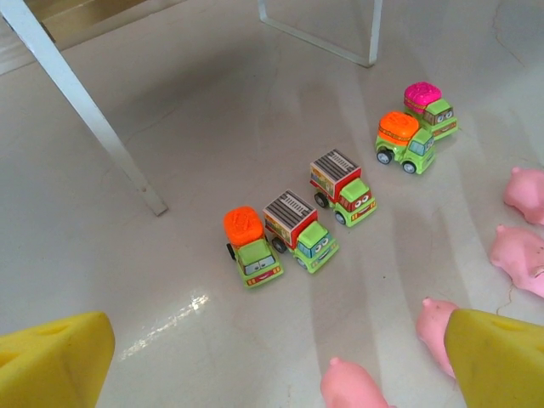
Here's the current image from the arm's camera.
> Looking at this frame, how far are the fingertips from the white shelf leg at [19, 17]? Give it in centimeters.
19.1
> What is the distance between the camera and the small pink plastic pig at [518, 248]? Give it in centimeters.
20.3
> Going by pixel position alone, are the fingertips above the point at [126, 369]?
yes
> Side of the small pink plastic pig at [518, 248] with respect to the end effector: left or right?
right
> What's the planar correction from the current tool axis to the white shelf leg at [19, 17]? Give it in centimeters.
12.6 to the left, 8.4 up
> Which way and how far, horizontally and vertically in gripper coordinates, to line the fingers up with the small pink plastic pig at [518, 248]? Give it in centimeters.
14.9 to the right, 4.1 down
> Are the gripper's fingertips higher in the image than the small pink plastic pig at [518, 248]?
no
